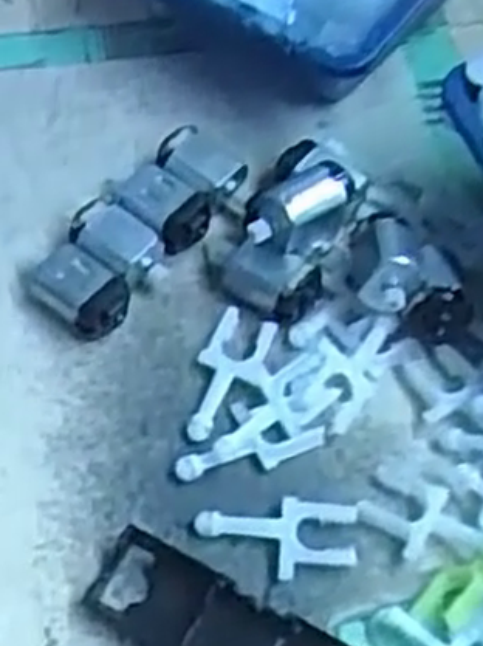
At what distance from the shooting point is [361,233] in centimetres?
33.2

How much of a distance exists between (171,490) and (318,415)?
0.150 ft

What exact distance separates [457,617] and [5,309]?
15.2 cm

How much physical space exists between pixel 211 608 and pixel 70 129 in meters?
0.168

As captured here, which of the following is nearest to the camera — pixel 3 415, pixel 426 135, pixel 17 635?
pixel 17 635

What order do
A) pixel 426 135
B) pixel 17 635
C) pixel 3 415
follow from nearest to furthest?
pixel 17 635
pixel 3 415
pixel 426 135

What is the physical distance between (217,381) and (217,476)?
1.10 inches

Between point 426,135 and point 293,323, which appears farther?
point 426,135

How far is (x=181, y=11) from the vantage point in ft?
1.306

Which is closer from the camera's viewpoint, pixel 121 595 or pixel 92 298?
pixel 121 595

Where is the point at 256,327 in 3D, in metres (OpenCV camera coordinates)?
(0.004, 0.001, 0.324)

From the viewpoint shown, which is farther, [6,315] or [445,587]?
[6,315]

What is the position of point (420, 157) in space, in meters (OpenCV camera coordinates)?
(0.058, -0.054, 0.366)

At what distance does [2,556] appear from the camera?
0.945ft

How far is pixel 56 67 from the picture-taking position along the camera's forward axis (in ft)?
1.253

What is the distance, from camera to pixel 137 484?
0.992 ft

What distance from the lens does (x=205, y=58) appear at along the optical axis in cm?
38.9

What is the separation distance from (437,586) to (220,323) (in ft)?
0.308

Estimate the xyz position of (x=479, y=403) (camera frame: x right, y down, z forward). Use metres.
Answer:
(0.064, 0.022, 0.309)

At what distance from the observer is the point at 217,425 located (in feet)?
1.019

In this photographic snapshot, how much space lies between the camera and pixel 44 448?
0.997 ft

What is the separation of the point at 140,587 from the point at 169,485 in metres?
0.030

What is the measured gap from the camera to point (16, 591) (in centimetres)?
28.4
